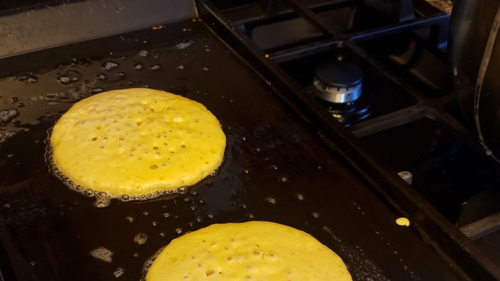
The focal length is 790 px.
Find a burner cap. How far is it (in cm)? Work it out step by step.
Location: (338, 81)
Edges: (313, 79), (361, 84)
Span in pixels = sqrt((361 - 313)^2 + (84 - 79)^2) = 48 px
Real span ≈ 4.0 cm
Depth = focal length * real span / span in pixels = 790 * 4.0 / 48 = 65.8 cm
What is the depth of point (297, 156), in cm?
58.9
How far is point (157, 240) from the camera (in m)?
0.53
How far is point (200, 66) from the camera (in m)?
0.68
